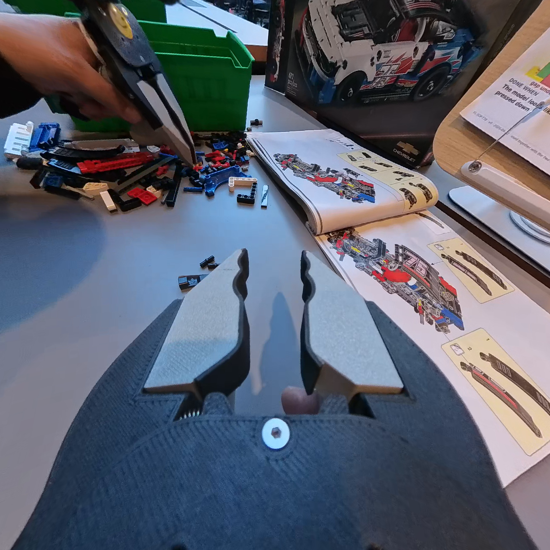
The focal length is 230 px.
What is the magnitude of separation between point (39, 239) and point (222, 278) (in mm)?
251

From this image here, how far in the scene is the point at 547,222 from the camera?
0.791 feet

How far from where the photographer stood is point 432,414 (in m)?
0.06

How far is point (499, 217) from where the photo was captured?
0.34 meters

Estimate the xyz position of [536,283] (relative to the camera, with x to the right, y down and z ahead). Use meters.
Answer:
(0.309, 0.010, 0.273)

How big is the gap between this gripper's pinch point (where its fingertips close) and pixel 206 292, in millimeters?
65

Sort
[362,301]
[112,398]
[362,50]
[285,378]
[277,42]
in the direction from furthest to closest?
[277,42], [362,50], [285,378], [362,301], [112,398]

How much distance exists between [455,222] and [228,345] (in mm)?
389

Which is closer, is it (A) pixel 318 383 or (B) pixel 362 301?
(A) pixel 318 383

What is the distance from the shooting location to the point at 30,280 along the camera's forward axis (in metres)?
0.21

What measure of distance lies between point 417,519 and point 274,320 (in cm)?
17.1

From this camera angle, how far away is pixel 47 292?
201 mm

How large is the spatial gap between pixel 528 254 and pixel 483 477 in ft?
1.27

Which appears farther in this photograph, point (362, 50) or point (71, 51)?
point (362, 50)

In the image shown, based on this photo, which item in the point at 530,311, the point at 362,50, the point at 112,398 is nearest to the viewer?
the point at 112,398

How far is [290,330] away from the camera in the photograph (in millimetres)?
204

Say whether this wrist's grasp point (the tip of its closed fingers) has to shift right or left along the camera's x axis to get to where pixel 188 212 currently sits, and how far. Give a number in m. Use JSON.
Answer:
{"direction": "left", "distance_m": 0.106}

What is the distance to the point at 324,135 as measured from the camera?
45.2 centimetres

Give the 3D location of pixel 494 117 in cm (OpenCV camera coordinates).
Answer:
(25.5, -18.3, 26.7)

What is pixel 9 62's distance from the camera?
21.3 cm

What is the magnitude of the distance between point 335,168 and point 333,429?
0.37 metres

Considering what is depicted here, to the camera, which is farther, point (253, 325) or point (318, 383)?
point (253, 325)

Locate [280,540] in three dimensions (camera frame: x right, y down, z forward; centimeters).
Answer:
(0.1, 4.3, 3.7)

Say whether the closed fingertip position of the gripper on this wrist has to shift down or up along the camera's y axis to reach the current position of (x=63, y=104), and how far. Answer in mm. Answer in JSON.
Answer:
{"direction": "up", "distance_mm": 187}

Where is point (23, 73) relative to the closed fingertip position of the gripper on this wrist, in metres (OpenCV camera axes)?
(-0.241, -0.180, 0.069)

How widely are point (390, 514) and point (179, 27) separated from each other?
67.1 cm

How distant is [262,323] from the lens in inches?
8.09
